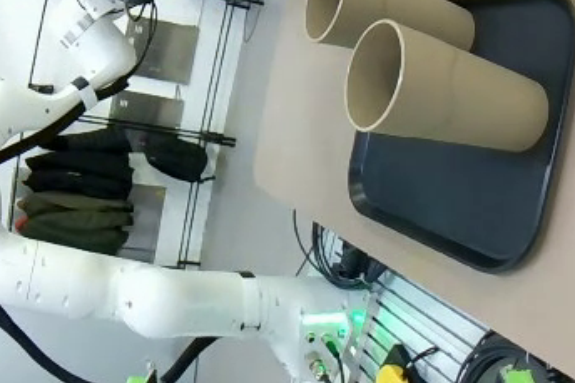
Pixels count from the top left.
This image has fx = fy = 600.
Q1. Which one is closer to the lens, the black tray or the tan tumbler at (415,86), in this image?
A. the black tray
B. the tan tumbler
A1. B.

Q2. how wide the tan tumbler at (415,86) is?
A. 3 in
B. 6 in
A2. A.

